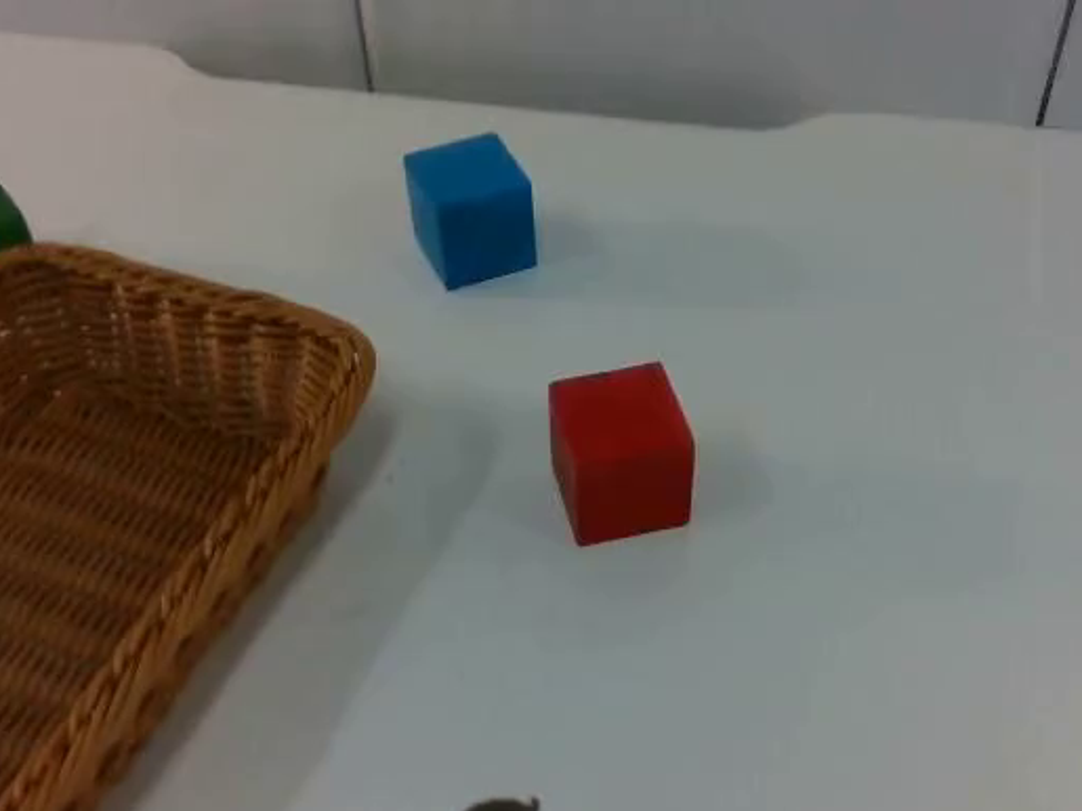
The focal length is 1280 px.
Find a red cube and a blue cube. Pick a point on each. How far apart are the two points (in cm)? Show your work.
Red cube: pixel (625, 452), depth: about 49.1 cm
Blue cube: pixel (469, 194), depth: about 61.0 cm
Offset across the image: about 14.9 cm
Depth offset = 61.0 - 49.1 = 11.9 cm
Distance = sqrt(offset across the image^2 + depth offset^2) = sqrt(14.9^2 + 11.9^2) = 19.1 cm
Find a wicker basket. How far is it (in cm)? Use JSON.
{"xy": [133, 421], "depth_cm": 56.8}
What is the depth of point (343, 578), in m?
0.514
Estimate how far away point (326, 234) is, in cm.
67.5
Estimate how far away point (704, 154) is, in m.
0.720
